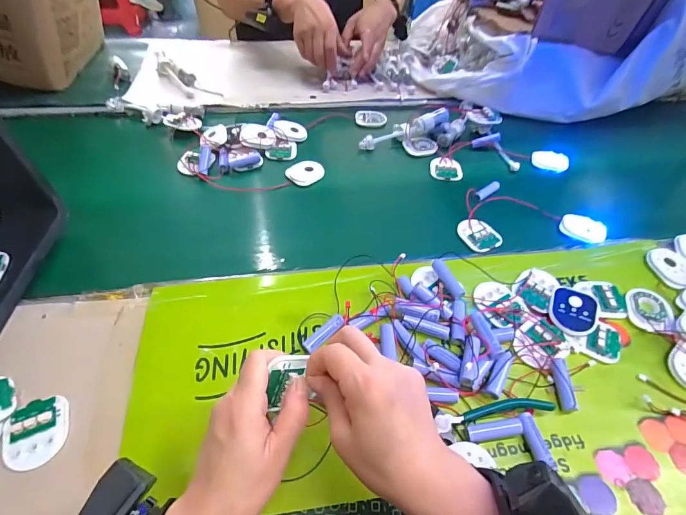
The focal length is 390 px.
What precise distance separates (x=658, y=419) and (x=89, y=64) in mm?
1147

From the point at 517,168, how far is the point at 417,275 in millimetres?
314

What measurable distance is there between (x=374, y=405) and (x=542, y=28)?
0.748 m

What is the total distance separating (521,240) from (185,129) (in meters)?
0.567

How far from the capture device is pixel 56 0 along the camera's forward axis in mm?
678

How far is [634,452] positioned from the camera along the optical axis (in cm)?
34.6

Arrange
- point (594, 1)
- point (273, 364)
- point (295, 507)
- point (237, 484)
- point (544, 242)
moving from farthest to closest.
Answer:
point (594, 1) > point (544, 242) > point (295, 507) > point (273, 364) > point (237, 484)

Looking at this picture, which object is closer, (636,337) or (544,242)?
(636,337)

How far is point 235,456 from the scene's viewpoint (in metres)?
0.248

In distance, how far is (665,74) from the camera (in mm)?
748

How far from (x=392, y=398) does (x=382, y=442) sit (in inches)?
1.04

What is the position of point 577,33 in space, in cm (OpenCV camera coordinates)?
(43.4, -41.5, 71.5)

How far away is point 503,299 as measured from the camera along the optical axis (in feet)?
1.430

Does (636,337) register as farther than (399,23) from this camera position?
No

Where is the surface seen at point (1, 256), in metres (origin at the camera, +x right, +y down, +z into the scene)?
(-0.382, -0.001, 0.433)

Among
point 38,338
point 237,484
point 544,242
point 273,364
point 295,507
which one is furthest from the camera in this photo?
point 544,242

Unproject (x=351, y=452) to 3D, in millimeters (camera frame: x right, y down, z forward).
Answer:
(5, 123, 243)

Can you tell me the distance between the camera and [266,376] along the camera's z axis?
27.6cm

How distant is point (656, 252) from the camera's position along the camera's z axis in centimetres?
49.8

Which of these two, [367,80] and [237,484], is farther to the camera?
[367,80]

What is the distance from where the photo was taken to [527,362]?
1.296 ft

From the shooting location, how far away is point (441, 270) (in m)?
0.442

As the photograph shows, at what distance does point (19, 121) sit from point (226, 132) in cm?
37.3
